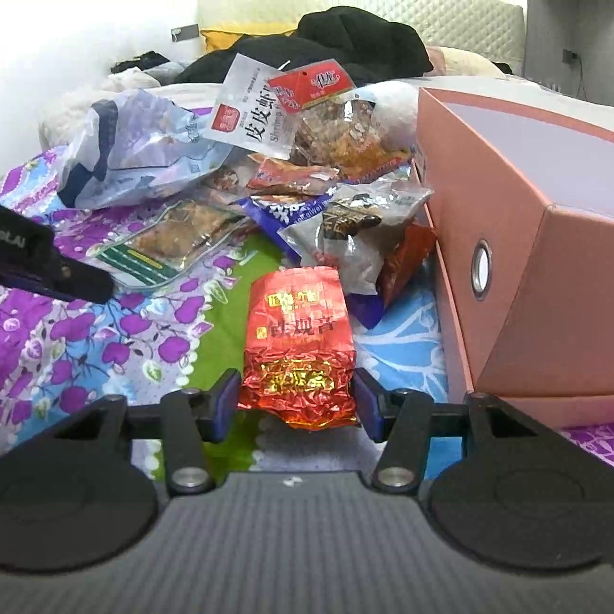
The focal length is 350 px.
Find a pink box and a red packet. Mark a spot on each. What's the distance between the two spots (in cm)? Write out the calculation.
Pink box: at (578, 339), depth ≈ 10.0 cm
Red packet: at (300, 357), depth ≈ 13.7 cm
Difference across the image ≈ 10.5 cm
Depth difference = 13.7 − 10.0 = 3.7 cm
Distance = √(difference across the image² + depth difference²) = √(10.5² + 3.7²) = 11.1 cm
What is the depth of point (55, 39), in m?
0.950
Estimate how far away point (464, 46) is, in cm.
135.2
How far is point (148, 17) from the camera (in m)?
1.467
